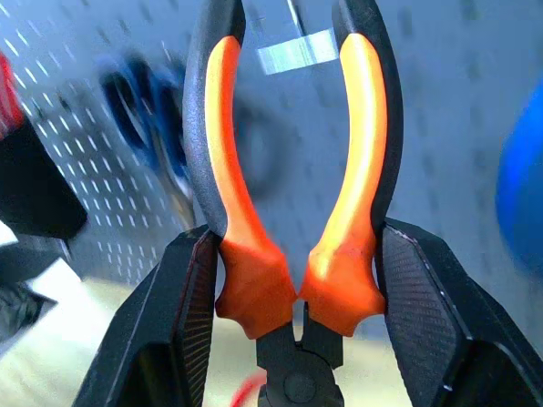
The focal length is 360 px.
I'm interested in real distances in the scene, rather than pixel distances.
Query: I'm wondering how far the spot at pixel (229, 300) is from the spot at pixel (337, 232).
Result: About 31 mm.
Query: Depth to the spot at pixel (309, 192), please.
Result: About 248 mm.
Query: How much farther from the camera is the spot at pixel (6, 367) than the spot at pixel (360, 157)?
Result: About 359 mm.
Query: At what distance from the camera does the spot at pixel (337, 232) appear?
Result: About 88 mm.
